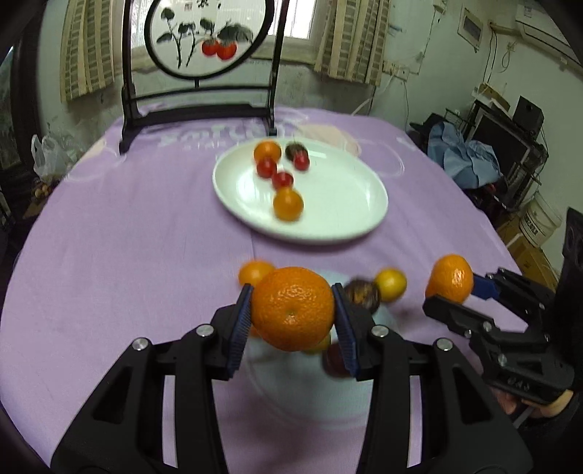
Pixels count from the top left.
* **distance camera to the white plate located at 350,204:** 12.7 inches
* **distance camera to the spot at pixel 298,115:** 21.2 inches
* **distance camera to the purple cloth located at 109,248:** 8.1 inches
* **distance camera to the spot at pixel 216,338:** 2.9 inches
